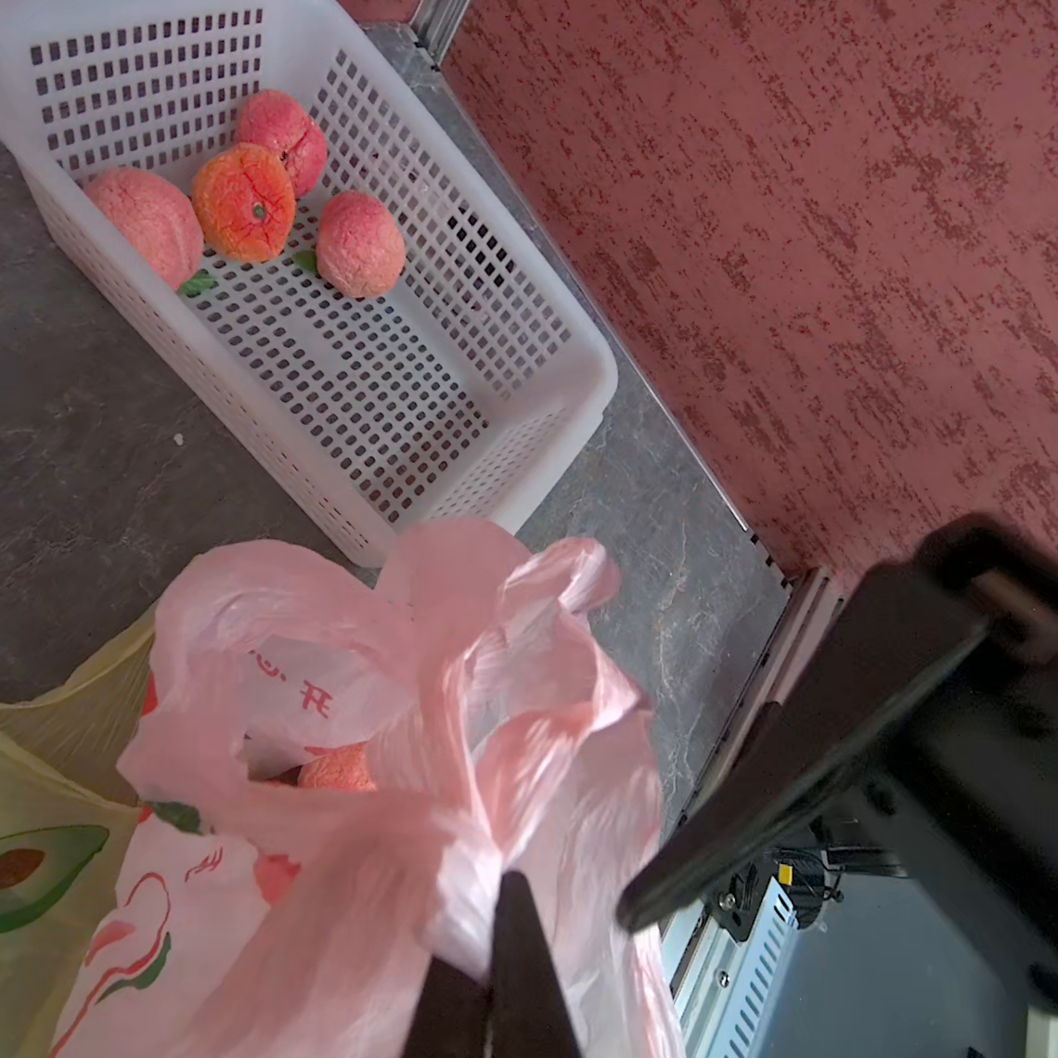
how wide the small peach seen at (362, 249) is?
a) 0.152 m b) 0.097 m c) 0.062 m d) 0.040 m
c
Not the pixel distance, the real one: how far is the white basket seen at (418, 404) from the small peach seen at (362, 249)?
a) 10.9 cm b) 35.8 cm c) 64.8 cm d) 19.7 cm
a
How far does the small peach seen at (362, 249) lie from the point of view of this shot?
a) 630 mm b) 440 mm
b
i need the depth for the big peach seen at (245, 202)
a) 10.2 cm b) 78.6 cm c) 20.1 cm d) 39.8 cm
d
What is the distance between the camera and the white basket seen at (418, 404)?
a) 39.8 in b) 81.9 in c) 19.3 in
c
